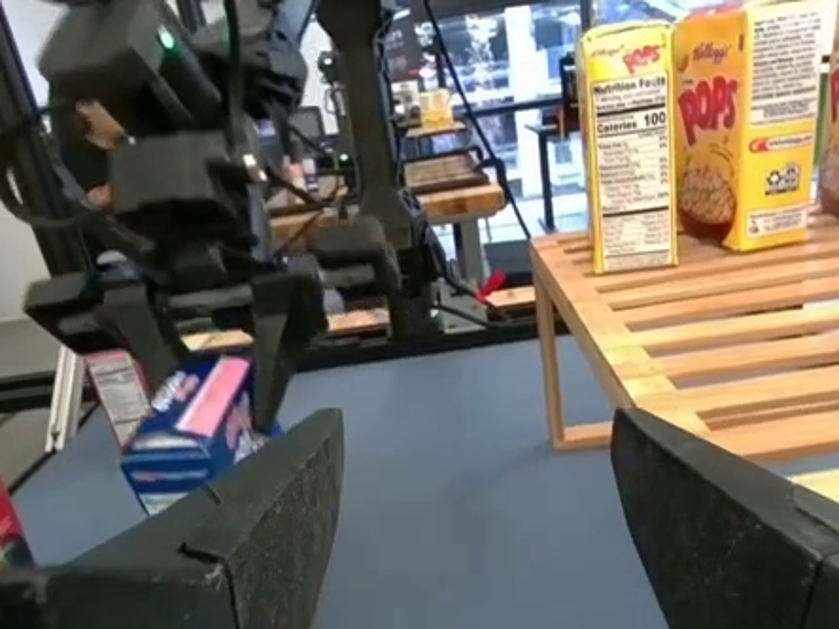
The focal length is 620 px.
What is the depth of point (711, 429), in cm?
20.0
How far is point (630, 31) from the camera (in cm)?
28.7
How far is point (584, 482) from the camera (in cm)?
44.0
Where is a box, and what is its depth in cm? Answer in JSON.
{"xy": [193, 431], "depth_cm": 24.9}
